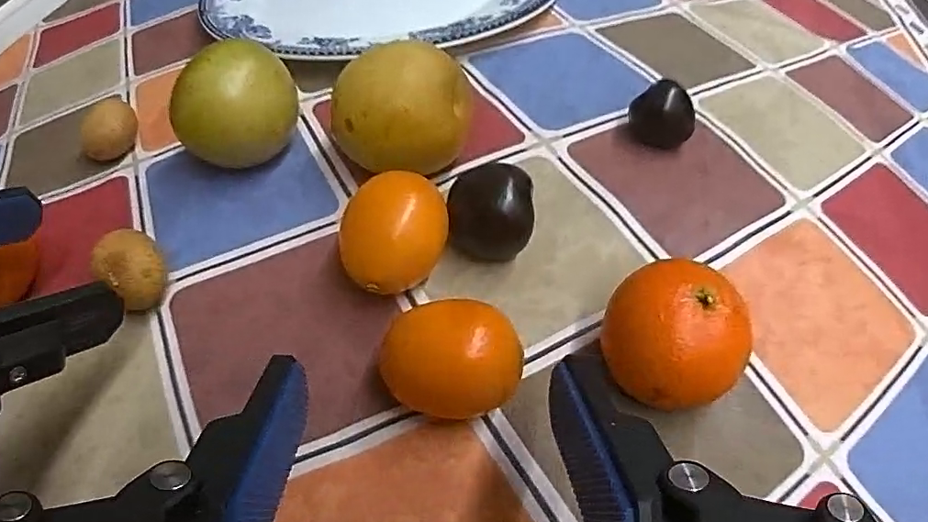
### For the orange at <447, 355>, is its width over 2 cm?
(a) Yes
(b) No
(a) Yes

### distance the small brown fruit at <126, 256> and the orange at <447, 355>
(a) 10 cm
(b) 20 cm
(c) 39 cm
(a) 10 cm

